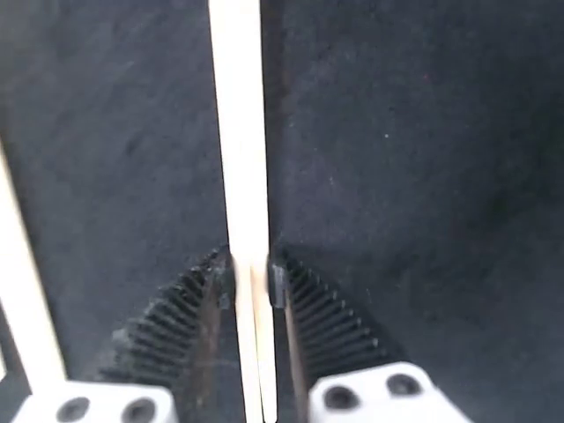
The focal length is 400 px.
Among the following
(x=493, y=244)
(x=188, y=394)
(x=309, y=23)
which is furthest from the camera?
(x=493, y=244)

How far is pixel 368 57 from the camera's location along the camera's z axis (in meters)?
0.11

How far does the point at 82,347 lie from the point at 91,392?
7.2 cm

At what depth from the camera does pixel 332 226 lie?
12.6 centimetres

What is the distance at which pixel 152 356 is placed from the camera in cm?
8.8

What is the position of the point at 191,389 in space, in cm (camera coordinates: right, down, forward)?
(-1.8, 3.9, 8.6)

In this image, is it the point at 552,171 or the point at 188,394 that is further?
the point at 552,171

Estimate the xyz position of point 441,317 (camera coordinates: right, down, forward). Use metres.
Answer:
(0.058, 0.039, 0.141)

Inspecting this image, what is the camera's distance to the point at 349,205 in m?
0.12

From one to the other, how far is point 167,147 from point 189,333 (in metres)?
0.05

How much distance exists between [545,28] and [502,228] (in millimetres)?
59

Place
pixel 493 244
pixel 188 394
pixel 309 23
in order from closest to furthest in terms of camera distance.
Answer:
pixel 188 394 < pixel 309 23 < pixel 493 244

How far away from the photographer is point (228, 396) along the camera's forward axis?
14.8cm

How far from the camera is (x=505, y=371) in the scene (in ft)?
0.50

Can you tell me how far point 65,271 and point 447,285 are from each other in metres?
0.12

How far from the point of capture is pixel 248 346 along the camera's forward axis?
0.14m

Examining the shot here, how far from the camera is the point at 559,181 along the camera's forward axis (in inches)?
4.83

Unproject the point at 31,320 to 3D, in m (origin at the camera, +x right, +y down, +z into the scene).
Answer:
(-0.080, 0.037, 0.131)

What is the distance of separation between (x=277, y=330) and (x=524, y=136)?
99mm

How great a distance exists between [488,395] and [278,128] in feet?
0.43

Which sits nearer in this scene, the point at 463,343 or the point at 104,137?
the point at 104,137

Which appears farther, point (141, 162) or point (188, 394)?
point (141, 162)

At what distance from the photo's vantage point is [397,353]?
0.09 metres
